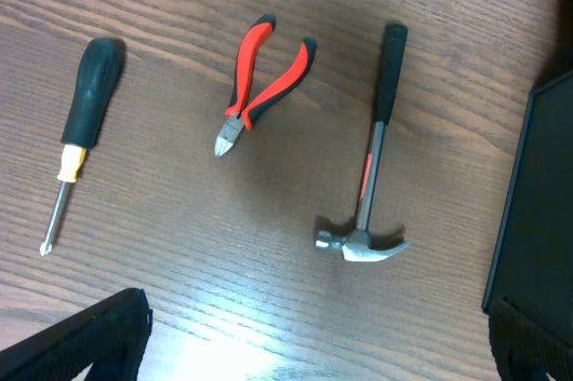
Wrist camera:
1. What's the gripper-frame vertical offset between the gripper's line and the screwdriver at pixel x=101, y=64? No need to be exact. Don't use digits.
Four centimetres up
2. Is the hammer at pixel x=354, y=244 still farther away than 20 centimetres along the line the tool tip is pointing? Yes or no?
No
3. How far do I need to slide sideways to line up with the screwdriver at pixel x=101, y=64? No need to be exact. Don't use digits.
Fifteen centimetres left
